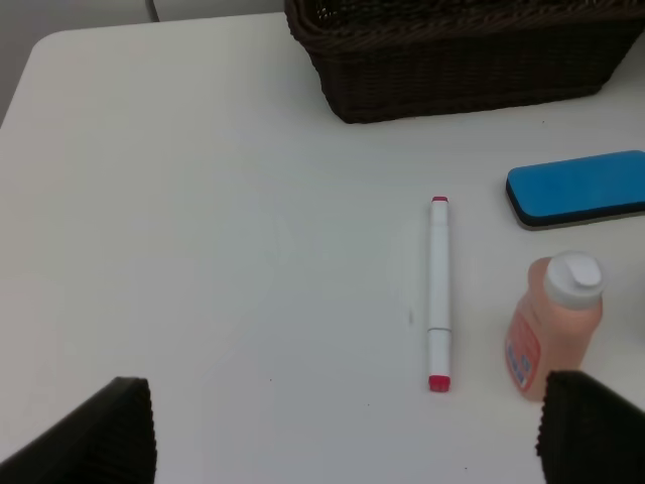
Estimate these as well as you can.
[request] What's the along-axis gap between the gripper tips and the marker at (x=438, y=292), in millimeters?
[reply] Something like 260 millimeters.
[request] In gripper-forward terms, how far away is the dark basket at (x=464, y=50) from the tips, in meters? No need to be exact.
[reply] About 0.38 meters, forward only.
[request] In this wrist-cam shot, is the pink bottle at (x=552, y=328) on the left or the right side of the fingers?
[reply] Easy: right.
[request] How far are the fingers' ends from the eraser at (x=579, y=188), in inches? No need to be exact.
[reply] About 15 inches straight-line.
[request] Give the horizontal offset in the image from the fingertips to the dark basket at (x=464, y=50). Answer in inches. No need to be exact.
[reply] It comes to 4 inches right.
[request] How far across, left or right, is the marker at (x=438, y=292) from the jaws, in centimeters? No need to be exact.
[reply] Looks like 7 centimeters right.
